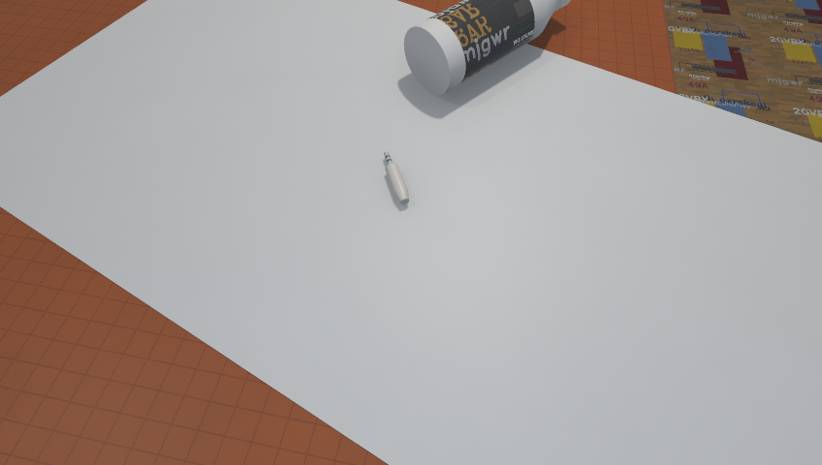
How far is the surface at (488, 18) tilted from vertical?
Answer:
57°.
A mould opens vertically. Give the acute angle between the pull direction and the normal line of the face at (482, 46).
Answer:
66°.
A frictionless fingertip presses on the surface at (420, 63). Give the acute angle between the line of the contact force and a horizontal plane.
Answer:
0°.
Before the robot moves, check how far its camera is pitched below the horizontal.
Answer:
57°.
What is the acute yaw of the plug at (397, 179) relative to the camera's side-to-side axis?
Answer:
73°.
